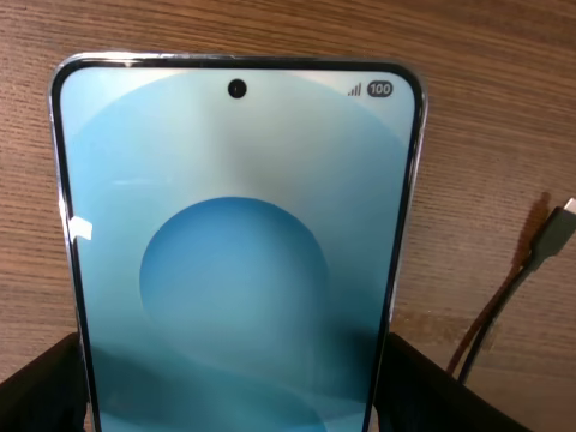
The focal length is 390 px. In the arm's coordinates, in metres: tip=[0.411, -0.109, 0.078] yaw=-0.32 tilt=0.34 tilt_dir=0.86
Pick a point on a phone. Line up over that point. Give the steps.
Phone: pixel (238, 157)
Going straight down, the gripper lands at: (233, 354)
Error right in the image ≈ -0.001 m
Error up in the image ≈ 0.048 m
Image right, in the arm's axes = (cos(yaw), sin(yaw)) = (cos(-0.32), sin(-0.32)) = (0.949, -0.315)
Image up, in the arm's axes = (-sin(yaw), cos(yaw)) = (0.315, 0.949)
Move = error right · image right + error up · image up = -0.001 · (0.949, -0.315) + 0.048 · (0.315, 0.949) = (0.014, 0.046) m
Goal = tip + move = (0.411, -0.109) + (0.014, 0.046) = (0.425, -0.063) m
Length of the move = √(0.014² + 0.046²) = 0.048 m
Lined up before moving (within 0.02 m)? 0.048 ≥ 0.02, so no
